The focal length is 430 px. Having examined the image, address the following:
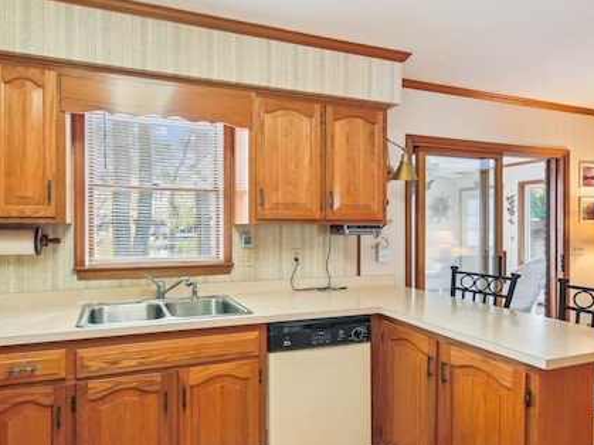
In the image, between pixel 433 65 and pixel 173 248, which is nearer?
pixel 173 248

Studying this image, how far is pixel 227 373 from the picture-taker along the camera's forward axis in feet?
6.79

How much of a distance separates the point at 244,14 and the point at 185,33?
1.13ft

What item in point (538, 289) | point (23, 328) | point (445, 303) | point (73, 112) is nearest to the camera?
point (23, 328)

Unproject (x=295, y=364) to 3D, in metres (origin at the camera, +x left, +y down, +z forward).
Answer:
(0.02, 0.74, 2.22)

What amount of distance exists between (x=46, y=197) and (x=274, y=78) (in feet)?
4.68

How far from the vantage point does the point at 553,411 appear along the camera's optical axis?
5.49 feet

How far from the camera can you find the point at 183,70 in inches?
90.9

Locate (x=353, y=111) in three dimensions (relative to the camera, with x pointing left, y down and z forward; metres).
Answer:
(-0.35, -0.71, 2.84)

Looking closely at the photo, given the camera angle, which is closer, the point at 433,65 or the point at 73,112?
the point at 73,112

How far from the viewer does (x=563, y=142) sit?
4.34 meters

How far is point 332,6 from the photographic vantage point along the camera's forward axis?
7.73 ft

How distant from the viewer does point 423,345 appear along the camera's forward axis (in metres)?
2.18

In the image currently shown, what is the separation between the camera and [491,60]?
10.4 ft

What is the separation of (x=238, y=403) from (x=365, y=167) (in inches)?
64.2

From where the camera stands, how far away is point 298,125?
105 inches

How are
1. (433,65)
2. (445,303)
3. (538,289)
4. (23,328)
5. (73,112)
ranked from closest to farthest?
(23,328) < (73,112) < (445,303) < (433,65) < (538,289)

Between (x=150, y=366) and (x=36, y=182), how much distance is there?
106 centimetres

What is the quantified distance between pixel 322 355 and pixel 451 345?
633mm

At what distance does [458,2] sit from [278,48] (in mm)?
969

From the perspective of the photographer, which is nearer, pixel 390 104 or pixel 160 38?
pixel 160 38

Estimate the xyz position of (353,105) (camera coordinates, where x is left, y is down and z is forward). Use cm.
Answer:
(-35, -75, 285)

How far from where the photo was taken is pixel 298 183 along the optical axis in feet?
8.71
